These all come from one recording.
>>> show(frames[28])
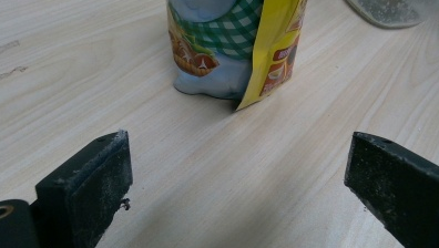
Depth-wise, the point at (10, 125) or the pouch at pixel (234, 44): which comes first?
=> the pouch at pixel (234, 44)
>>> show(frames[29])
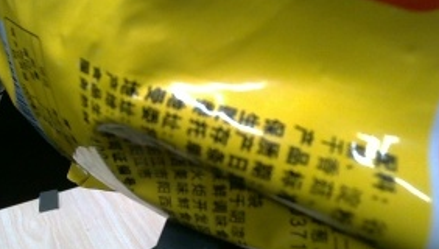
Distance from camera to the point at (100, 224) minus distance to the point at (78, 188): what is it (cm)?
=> about -7.2 cm
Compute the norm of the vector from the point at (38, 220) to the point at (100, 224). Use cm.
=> about 7.5 cm
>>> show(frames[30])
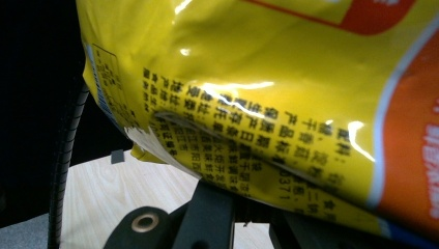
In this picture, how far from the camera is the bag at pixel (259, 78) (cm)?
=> about 5.4 cm
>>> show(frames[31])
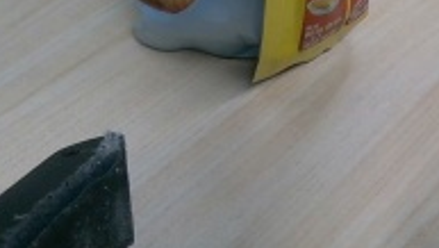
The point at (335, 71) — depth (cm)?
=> about 16.1 cm
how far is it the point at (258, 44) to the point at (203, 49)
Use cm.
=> about 1.8 cm
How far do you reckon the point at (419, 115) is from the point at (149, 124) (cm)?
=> about 8.4 cm
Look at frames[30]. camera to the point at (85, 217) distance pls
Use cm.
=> about 27.5 cm
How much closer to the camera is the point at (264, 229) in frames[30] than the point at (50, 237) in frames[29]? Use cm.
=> 7.8 cm
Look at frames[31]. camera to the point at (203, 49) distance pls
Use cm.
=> about 15.7 cm
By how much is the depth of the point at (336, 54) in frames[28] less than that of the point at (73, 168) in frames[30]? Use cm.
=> 18.0 cm
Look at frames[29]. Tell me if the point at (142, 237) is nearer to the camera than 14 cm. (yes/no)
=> no
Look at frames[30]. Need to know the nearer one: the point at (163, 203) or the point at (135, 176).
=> the point at (163, 203)
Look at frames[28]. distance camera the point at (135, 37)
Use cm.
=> about 18.2 cm
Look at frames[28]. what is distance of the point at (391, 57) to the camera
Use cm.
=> about 20.6 cm
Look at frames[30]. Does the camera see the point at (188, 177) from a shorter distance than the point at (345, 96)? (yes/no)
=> no
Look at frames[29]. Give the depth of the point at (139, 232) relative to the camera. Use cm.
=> about 33.0 cm
